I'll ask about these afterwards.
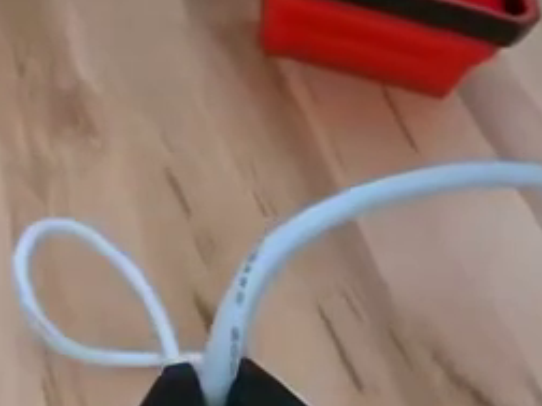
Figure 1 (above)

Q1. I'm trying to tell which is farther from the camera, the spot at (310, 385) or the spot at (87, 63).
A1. spot at (87, 63)

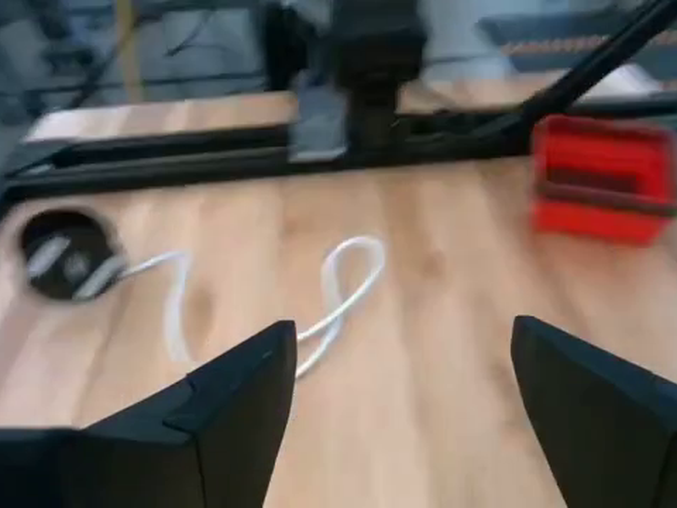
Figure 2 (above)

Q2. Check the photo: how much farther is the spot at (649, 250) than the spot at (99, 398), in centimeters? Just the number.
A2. 4.7

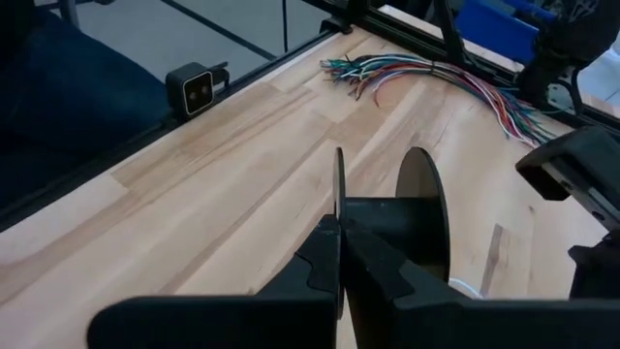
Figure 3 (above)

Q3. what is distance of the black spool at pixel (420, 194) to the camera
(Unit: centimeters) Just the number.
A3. 12.8

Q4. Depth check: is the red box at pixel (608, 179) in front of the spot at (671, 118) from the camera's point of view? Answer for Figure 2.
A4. Yes.

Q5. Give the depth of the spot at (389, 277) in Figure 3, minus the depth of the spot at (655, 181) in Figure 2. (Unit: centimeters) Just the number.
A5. -31.1

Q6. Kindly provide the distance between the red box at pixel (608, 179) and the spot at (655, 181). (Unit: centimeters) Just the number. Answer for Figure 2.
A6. 3.8

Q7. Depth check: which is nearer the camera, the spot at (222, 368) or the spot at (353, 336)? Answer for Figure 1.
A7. spot at (222, 368)

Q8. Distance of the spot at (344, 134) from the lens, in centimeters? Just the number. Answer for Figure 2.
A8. 46.0

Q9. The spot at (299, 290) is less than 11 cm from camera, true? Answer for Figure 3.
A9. Yes.

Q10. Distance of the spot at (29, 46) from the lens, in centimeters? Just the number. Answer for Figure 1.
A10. 28.3

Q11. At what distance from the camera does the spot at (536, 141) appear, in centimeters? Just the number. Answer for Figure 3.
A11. 49.0

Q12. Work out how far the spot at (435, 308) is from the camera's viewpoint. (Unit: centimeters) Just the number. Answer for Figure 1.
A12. 27.4

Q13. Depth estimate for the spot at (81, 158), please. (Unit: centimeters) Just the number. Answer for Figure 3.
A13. 65.0

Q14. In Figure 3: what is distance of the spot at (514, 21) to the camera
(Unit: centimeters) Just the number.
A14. 161.1

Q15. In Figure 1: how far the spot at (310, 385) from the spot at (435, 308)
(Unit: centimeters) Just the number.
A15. 6.5

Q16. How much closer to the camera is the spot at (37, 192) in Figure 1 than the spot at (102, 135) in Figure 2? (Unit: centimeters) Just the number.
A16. 30.1

